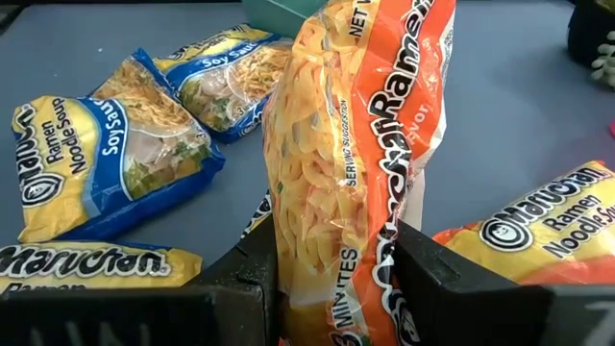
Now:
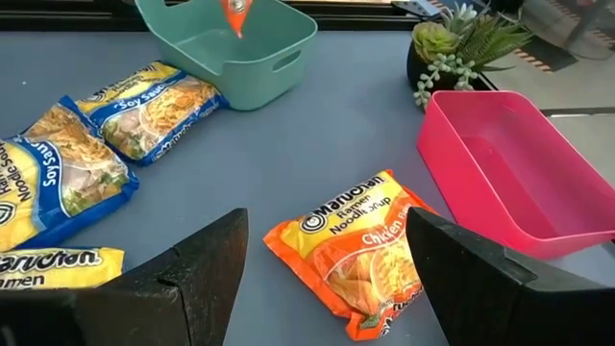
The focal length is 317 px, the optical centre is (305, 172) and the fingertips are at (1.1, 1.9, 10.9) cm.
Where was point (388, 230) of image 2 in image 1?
out of view
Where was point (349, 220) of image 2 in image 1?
[577, 235]
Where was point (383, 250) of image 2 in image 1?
out of view
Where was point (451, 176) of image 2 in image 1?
out of view
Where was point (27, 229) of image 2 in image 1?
[75, 211]
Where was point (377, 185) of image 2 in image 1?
[596, 180]
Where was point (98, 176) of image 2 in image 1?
[172, 146]
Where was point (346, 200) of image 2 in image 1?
[550, 201]
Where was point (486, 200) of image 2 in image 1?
out of view
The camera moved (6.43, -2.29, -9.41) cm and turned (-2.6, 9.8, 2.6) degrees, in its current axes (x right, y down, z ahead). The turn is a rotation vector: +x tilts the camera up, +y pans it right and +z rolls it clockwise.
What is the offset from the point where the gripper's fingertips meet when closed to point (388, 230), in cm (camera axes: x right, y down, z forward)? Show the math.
In image 1: out of view, so can't triangulate
Depth ≈ 25.9 cm
Right of the camera = (x − centre x) × depth / focal length = (388 − 305) × 25.9 / 317 = 6.8 cm
Down from the camera = (y − centre y) × depth / focal length = (230 − 172) × 25.9 / 317 = 4.7 cm
Offset = (right, down, depth) − fingertips = (6.8, 4.7, 25.9) − (1.1, 1.9, 10.9) = (5.7, 2.8, 15.0) cm
Between the fingers? no
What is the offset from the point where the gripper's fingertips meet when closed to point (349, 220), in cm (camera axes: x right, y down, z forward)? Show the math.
In image 1: (577, 235)
Lens distortion: small
Without the rotation = (577, 235) rotated by (2.6, -9.8, -2.6) degrees = (495, 204)
Disparity in x = 495 − 349 = 146 px
Pixels from centre = 495 − 305 = 190 px
Depth = (focal length × move right − pixels from centre × move ahead) / disparity = (317 × 6.43 − 190 × (-9.41)) / 146 = (2038.31 − (-1787.9)) / 146 = 3826.21 / 146 = 26.2 cm
Right of the camera = (x − centre x) × depth / focal length = (349 − 305) × 26.2 / 317 = 3.6 cm
Down from the camera = (y − centre y) × depth / focal length = (220 − 172) × 26.2 / 317 = 4.0 cm
Offset = (right, down, depth) − fingertips = (3.6, 4.0, 26.2) − (1.1, 1.9, 10.9) = (2.5, 2.1, 15.3) cm
Between the fingers? no
